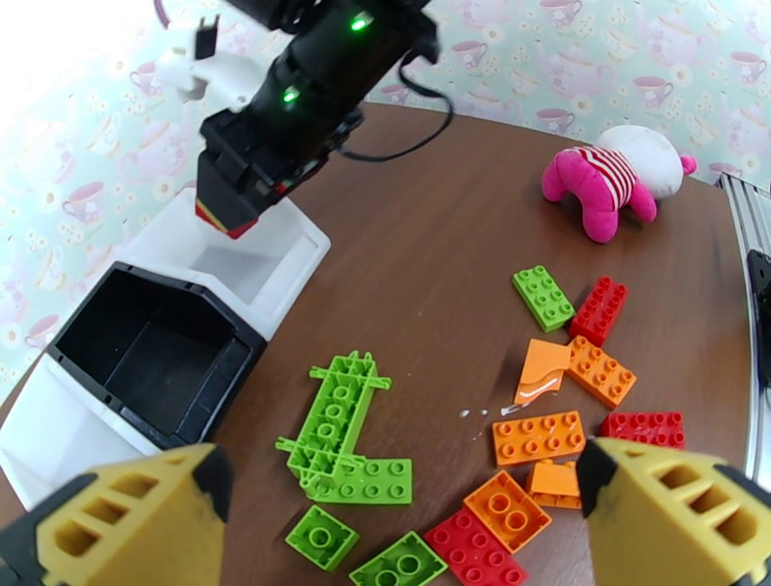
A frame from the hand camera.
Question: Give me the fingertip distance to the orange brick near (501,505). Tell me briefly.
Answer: 163 mm away.

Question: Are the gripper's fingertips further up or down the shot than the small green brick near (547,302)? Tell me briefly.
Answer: The gripper's fingertips are further down in the shot.

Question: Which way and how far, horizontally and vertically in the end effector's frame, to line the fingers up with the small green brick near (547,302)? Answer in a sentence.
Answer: Move 130 mm to the right and 81 mm down.

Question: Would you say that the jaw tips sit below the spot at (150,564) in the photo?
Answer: No.

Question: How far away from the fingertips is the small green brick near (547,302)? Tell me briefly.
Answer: roughly 270 mm

